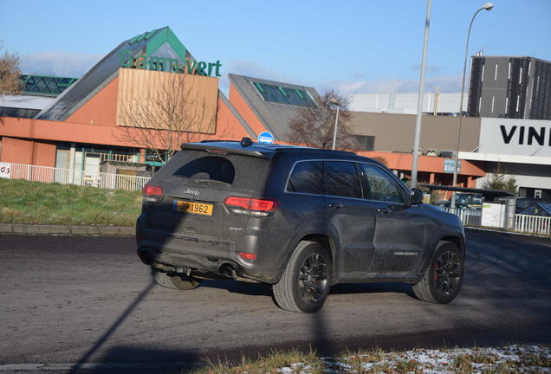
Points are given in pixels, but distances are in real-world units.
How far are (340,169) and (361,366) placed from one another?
359cm

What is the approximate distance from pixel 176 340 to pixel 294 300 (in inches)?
73.0

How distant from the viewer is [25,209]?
54.4 feet

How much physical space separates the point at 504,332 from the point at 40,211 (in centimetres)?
1213

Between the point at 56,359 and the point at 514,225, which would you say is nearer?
the point at 56,359

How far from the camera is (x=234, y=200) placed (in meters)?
7.31

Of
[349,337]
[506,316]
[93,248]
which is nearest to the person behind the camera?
[349,337]

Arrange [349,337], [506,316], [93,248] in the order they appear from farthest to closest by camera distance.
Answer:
[93,248], [506,316], [349,337]

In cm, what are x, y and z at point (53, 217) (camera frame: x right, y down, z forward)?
(-508, 70, 1620)

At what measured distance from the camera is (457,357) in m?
5.59

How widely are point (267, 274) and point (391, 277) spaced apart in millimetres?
2145

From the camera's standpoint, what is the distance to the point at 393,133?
6888 centimetres

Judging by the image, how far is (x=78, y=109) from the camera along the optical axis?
48250 millimetres

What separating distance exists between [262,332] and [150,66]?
43389 mm

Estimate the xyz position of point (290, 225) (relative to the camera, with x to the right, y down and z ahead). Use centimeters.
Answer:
(16, 41, 745)

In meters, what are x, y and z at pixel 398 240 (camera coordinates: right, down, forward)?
(1.53, 0.67, 8.87)

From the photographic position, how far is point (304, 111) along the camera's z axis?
59.2 meters

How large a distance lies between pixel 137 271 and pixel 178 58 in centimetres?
4302

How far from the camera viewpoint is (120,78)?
47281 millimetres

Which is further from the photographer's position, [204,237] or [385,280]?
[385,280]

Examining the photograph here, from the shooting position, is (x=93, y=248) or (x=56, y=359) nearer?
(x=56, y=359)

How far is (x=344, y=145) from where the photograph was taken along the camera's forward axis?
5731 centimetres

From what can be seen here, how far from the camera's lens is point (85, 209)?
1816 cm
